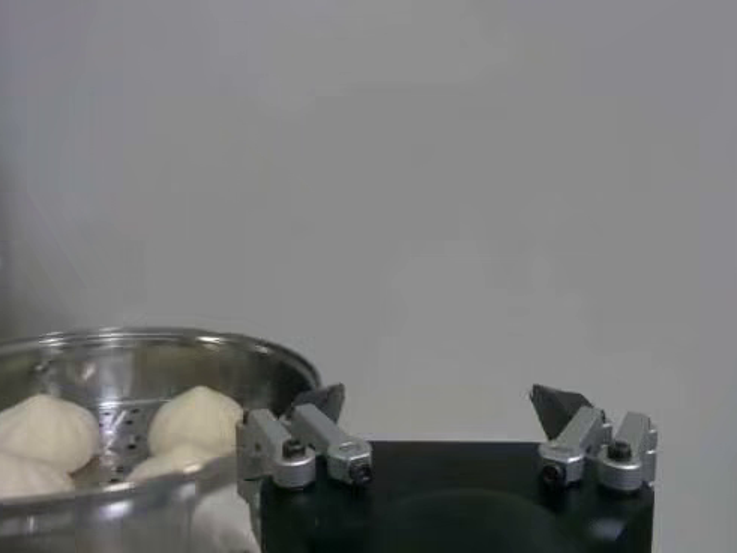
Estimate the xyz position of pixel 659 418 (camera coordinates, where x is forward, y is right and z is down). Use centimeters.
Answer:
(42.3, 26.6, 13.0)

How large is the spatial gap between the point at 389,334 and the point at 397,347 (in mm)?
19

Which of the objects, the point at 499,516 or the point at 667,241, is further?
the point at 667,241

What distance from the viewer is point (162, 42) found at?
0.768m

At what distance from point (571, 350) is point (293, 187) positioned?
396 millimetres

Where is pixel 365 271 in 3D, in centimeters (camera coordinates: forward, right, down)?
(59.9, -0.2, -0.6)

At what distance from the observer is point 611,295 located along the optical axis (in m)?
0.442

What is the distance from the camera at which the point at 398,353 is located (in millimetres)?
578

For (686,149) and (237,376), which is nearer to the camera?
(686,149)

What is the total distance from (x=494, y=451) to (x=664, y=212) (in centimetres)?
34.9

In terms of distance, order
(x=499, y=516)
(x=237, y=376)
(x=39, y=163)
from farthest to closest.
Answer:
(x=39, y=163)
(x=237, y=376)
(x=499, y=516)

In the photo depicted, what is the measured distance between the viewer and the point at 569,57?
0.450m

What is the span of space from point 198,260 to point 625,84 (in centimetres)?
60.9

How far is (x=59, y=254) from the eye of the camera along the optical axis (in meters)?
0.970

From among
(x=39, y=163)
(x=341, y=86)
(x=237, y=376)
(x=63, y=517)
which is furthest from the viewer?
(x=39, y=163)

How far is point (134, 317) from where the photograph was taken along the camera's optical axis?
862mm

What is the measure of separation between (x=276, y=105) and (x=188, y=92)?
17.5 cm

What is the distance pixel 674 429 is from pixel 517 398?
0.148 m

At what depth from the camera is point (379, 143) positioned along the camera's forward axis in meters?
0.574

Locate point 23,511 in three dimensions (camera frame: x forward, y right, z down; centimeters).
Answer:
(23.2, -15.2, 10.4)

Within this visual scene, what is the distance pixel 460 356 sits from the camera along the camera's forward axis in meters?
0.536

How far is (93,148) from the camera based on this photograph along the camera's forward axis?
88.4 cm

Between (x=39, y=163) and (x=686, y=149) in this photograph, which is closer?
(x=686, y=149)
